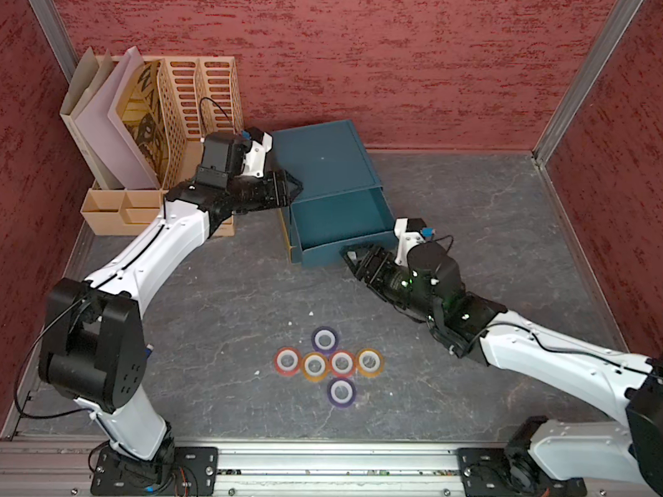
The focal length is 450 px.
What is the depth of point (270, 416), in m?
0.815
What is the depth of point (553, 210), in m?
1.143
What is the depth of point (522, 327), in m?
0.572
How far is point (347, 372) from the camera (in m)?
0.861
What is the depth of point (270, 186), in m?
0.773
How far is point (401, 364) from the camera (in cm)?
87.8
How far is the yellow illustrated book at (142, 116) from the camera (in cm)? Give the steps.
Opposite edges: (137, 66), (147, 167)
Actual span ≈ 22.5 cm
Apparent span = sqrt((147 - 137)^2 + (167 - 66)^2) = 101 px
Distance from the camera = focal length * actual span / apparent span = 450 * 22.5 / 101 = 100.2 cm
